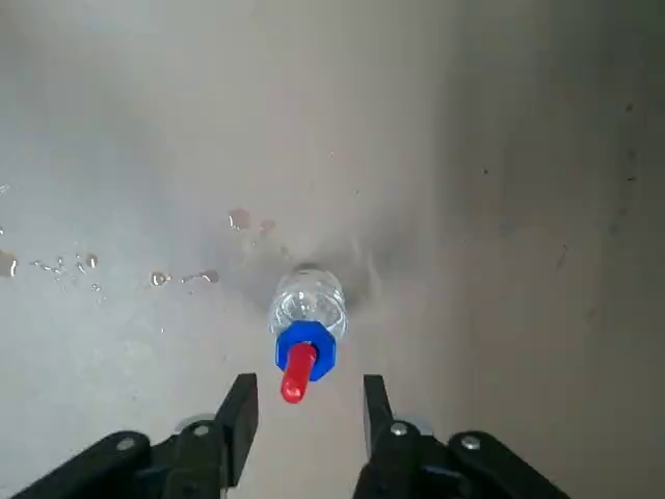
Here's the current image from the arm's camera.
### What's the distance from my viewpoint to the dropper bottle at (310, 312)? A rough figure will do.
25 centimetres

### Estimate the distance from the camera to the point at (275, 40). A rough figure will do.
30 centimetres

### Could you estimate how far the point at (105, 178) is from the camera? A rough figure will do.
31 centimetres

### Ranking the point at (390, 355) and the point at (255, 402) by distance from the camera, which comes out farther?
The point at (390, 355)

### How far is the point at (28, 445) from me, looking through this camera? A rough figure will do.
35 centimetres

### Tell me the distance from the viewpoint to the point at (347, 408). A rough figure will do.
35 centimetres

